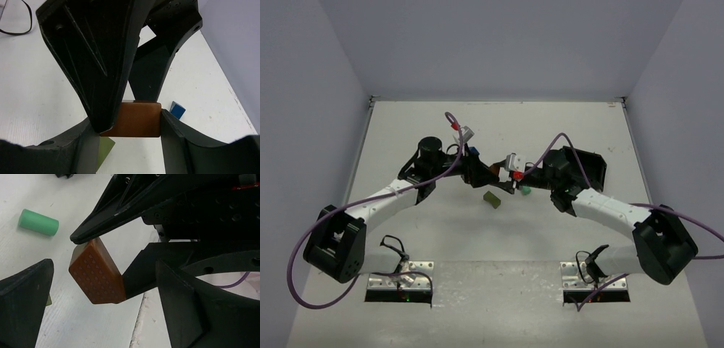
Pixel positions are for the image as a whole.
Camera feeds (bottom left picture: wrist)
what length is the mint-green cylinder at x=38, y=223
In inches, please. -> approximately 2.5 inches
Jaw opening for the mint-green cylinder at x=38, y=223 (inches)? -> approximately 1.2 inches
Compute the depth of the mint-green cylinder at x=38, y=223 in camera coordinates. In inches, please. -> approximately 12.7 inches
